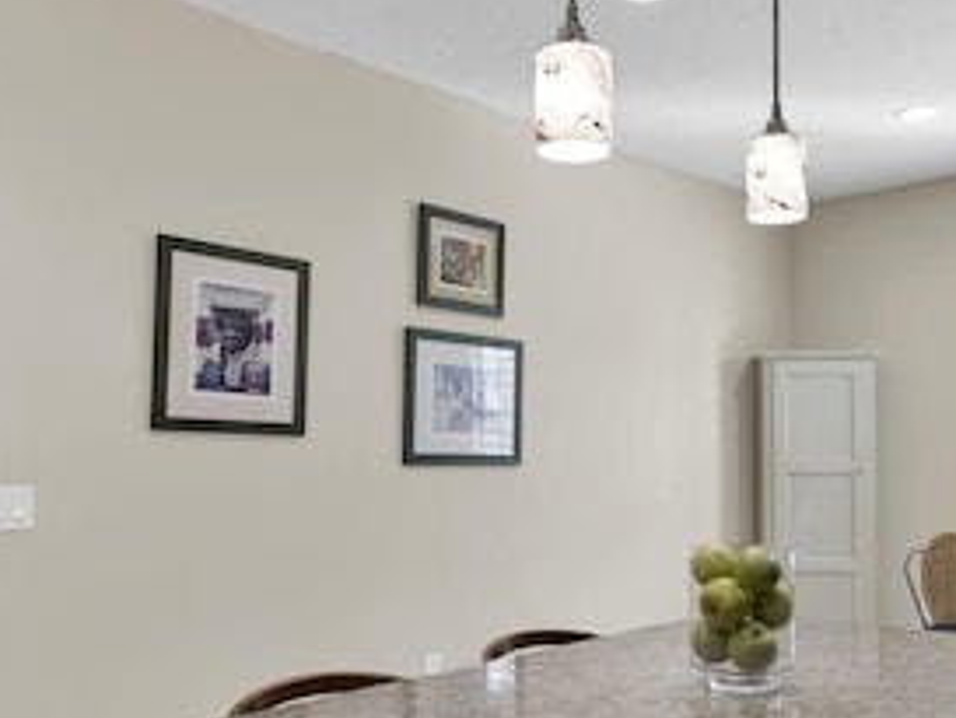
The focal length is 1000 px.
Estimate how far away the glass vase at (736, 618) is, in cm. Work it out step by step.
Edges: (746, 545), (745, 692)
Physical size ≈ 23.3 cm
Size in the image = √((746 - 745)² + (692 - 545)²) = 147 px
Depth = focal length × physical size / size in the image = 1000 × 23.3 / 147 = 158.5 cm
